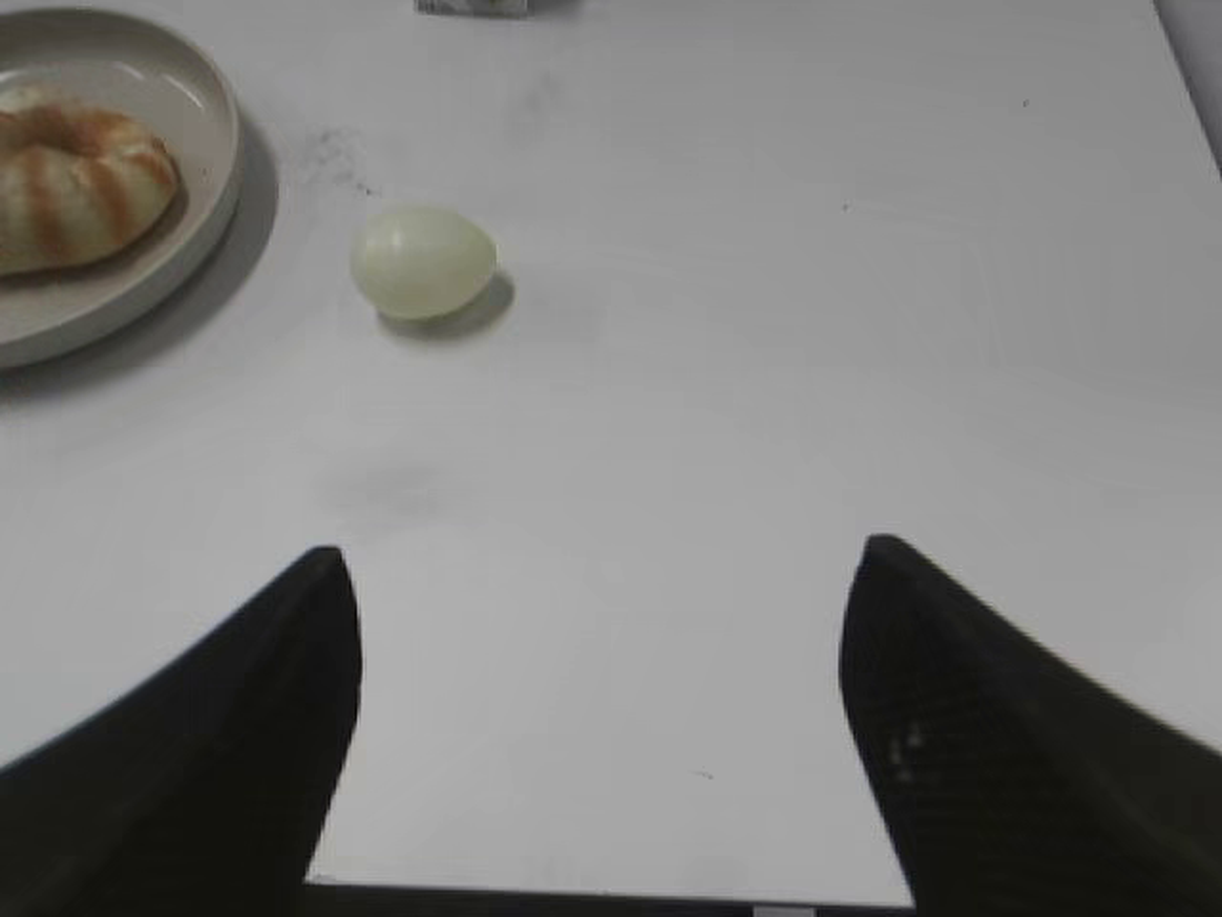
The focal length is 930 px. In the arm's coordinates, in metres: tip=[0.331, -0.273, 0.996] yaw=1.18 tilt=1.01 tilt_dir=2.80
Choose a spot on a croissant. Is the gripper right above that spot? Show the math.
Croissant: pixel (77, 184)
Spot straight below the gripper: (650, 874)
Offset right in the image ≈ -0.226 m
Offset up in the image ≈ 0.260 m
Image right, in the arm's axes = (cos(yaw), sin(yaw)) = (cos(1.18), sin(1.18)) = (0.381, 0.925)
Image up, in the arm's axes = (-sin(yaw), cos(yaw)) = (-0.925, 0.381)
Move = offset right × image right + offset up × image up = -0.226 × (0.381, 0.925) + 0.260 × (-0.925, 0.381) = (-0.327, -0.110) m
Goal = tip + move = (0.331, -0.273) + (-0.327, -0.110) = (0.004, -0.383) m
Distance to move = √((-0.327)² + (-0.110)²) = 0.345 m
Lined up (within 0.02 m)? 0.345 ≥ 0.02, so no
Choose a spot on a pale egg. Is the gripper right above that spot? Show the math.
Pale egg: pixel (424, 258)
Spot straight below the gripper: (650, 874)
Offset right in the image ≈ -0.080 m
Offset up in the image ≈ 0.220 m
Image right, in the arm's axes = (cos(yaw), sin(yaw)) = (cos(1.18), sin(1.18)) = (0.381, 0.925)
Image up, in the arm's axes = (-sin(yaw), cos(yaw)) = (-0.925, 0.381)
Move = offset right × image right + offset up × image up = -0.080 × (0.381, 0.925) + 0.220 × (-0.925, 0.381) = (-0.234, 0.010) m
Goal = tip + move = (0.331, -0.273) + (-0.234, 0.010) = (0.097, -0.263) m
Distance to move = √((-0.234)² + 0.010²) = 0.234 m
Lined up (within 0.02 m)? 0.234 ≥ 0.02, so no
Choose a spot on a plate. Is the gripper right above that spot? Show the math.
Plate: pixel (201, 134)
Spot straight below the gripper: (650, 874)
Offset right in the image ≈ -0.205 m
Offset up in the image ≈ 0.332 m
Image right, in the arm's axes = (cos(yaw), sin(yaw)) = (cos(1.18), sin(1.18)) = (0.381, 0.925)
Image up, in the arm's axes = (-sin(yaw), cos(yaw)) = (-0.925, 0.381)
Move = offset right × image right + offset up × image up = -0.205 × (0.381, 0.925) + 0.332 × (-0.925, 0.381) = (-0.385, -0.063) m
Goal = tip + move = (0.331, -0.273) + (-0.385, -0.063) = (-0.054, -0.336) m
Distance to move = √((-0.385)² + (-0.063)²) = 0.390 m
Lined up (within 0.02 m)? 0.390 ≥ 0.02, so no
